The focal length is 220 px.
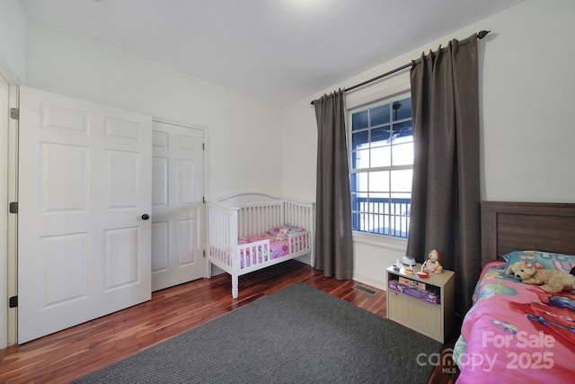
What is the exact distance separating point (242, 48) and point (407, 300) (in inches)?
107

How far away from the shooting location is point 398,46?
6.94ft

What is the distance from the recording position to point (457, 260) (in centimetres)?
182

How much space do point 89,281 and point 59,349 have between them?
483mm

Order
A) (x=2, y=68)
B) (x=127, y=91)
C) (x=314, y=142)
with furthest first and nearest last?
1. (x=314, y=142)
2. (x=127, y=91)
3. (x=2, y=68)

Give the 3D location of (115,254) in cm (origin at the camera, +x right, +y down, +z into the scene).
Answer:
(-158, 57, 200)

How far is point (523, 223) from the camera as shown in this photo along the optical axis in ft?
5.13

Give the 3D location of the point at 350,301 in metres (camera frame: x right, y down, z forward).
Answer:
(0.62, 1.08, 2.14)

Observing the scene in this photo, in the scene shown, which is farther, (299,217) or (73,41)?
(299,217)

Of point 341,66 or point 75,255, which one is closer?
point 75,255

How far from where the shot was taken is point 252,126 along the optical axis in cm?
329

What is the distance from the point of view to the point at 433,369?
1339mm

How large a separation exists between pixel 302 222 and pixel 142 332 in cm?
213

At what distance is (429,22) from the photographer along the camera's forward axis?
1.80 m

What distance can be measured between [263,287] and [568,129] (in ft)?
9.26

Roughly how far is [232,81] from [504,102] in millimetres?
2726

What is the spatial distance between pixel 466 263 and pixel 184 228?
279 cm

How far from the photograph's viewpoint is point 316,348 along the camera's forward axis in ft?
4.96

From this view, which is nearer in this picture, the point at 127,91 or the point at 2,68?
the point at 2,68

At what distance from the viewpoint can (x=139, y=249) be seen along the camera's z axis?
2.14 m

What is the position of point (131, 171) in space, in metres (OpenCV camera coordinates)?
(-1.49, -0.20, 2.08)

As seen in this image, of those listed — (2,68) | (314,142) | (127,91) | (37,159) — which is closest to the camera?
(2,68)

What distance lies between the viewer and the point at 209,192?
282 centimetres
